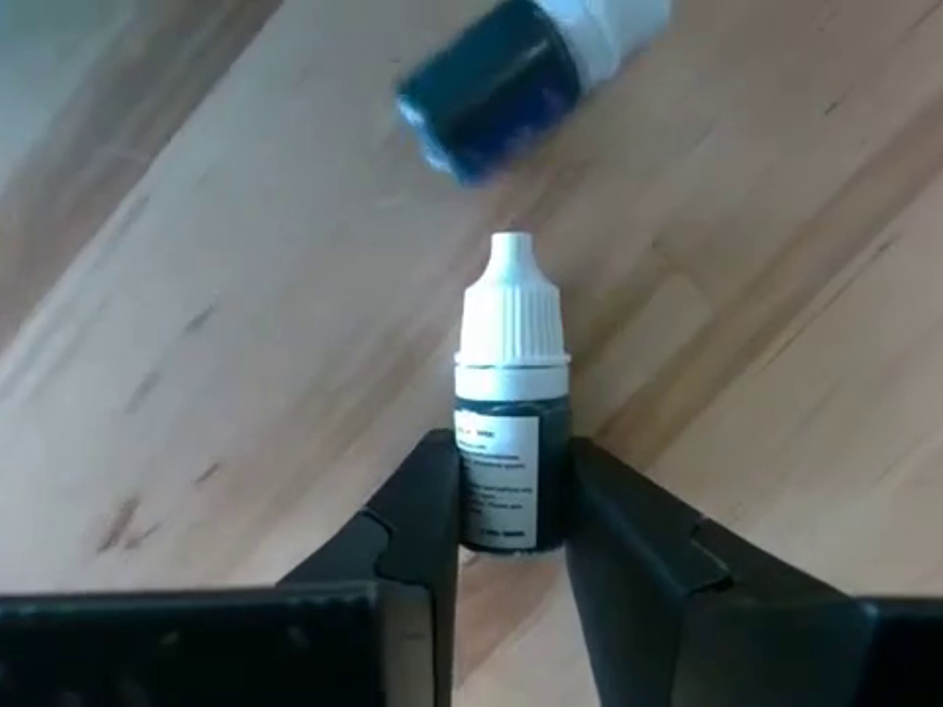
Set the gripper width for the white cap at pixel x=513, y=326: how wide is it? 0.014 m
